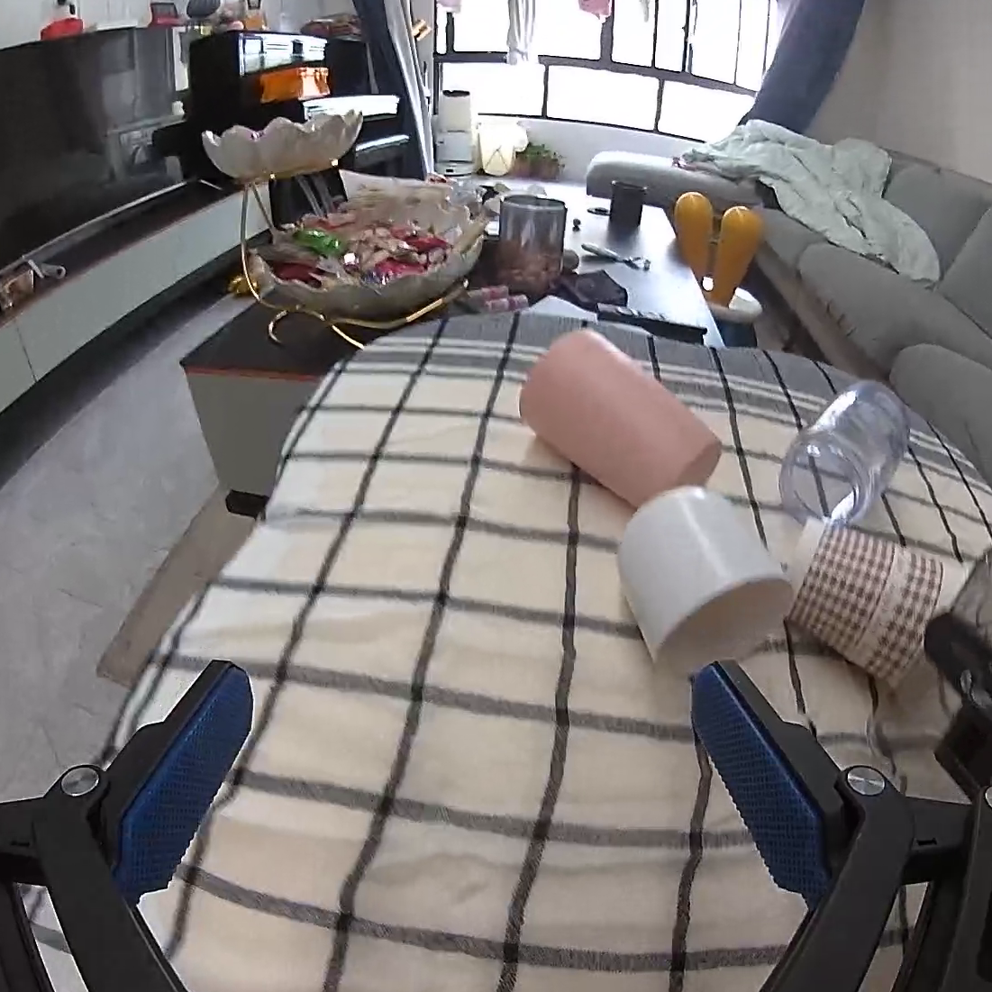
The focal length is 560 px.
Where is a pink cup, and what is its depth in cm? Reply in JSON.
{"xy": [586, 401], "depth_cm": 29.3}
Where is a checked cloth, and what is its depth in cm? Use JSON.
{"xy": [470, 844], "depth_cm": 17.5}
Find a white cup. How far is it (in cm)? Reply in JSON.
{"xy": [705, 592], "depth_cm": 19.1}
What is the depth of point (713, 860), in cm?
16.6
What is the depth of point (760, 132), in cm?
203.2
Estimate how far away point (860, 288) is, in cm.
106.2
